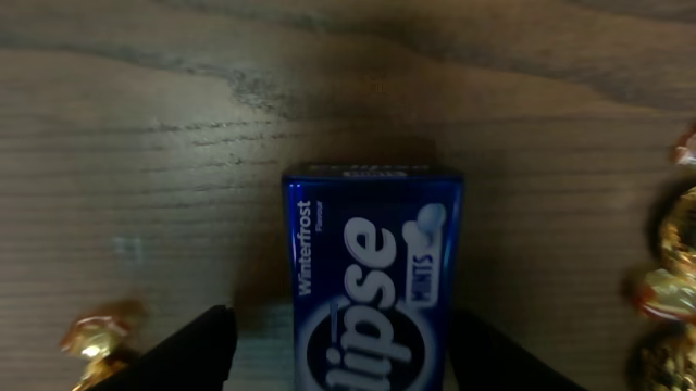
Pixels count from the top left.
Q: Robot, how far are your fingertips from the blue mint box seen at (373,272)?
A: about 3 centimetres
